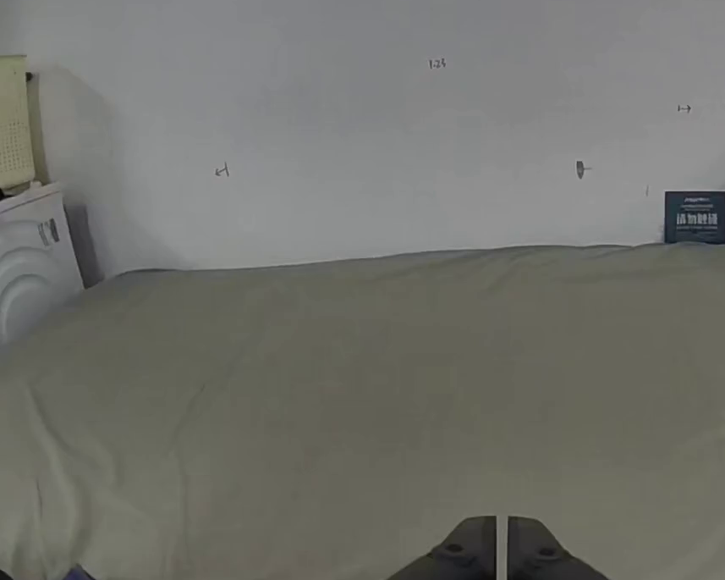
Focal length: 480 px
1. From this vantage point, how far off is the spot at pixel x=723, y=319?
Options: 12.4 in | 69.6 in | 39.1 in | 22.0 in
22.0 in
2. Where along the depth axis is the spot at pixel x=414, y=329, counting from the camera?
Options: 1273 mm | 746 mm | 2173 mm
746 mm
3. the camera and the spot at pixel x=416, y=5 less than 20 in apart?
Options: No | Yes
No
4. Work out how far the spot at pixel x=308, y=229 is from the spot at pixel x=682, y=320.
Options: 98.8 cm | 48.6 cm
98.8 cm
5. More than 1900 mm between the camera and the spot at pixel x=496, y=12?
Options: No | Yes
No
